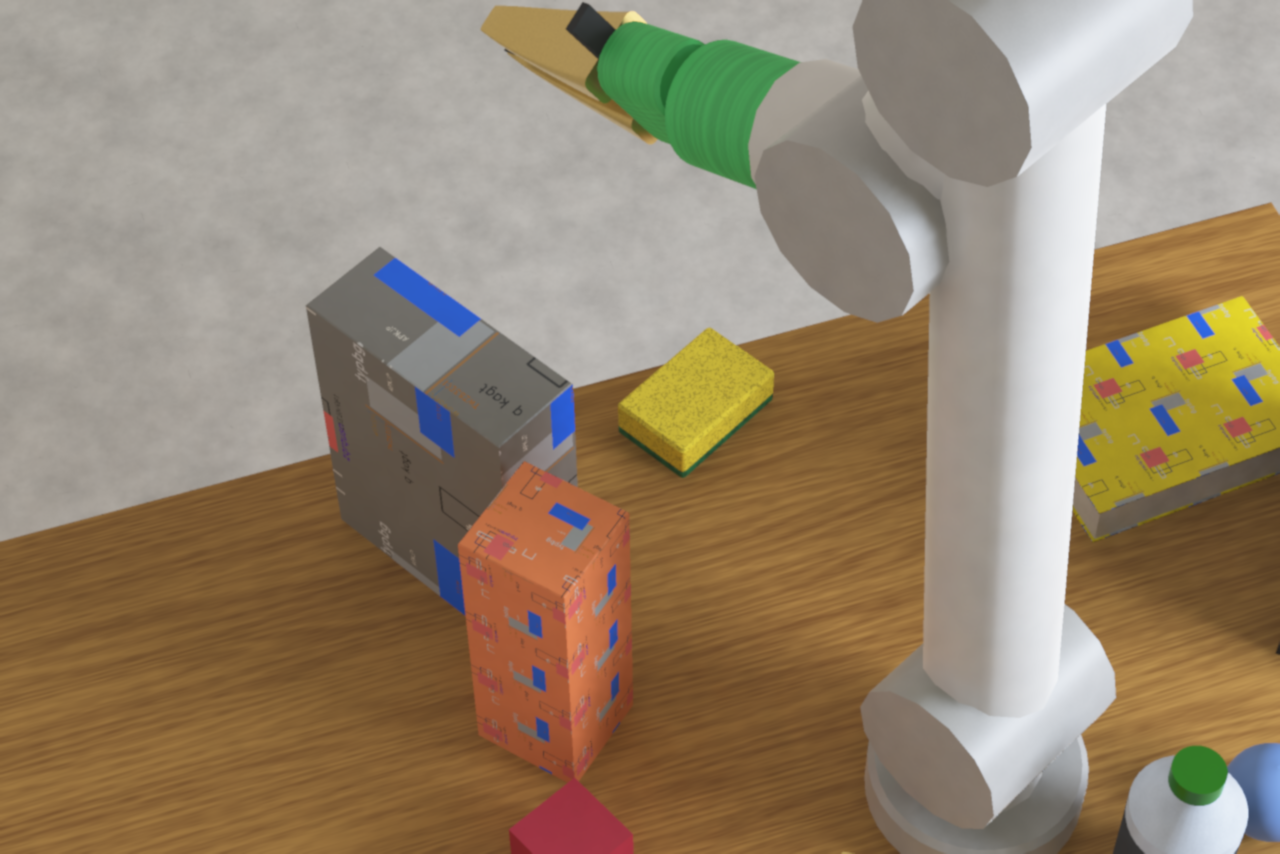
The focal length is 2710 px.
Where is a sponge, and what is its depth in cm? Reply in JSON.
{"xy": [695, 402], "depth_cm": 173.2}
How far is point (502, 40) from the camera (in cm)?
144.2
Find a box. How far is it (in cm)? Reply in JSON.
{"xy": [428, 414], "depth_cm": 152.1}
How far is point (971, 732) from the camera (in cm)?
145.6
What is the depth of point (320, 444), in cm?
273.9
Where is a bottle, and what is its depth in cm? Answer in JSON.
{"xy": [1184, 807], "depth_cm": 145.6}
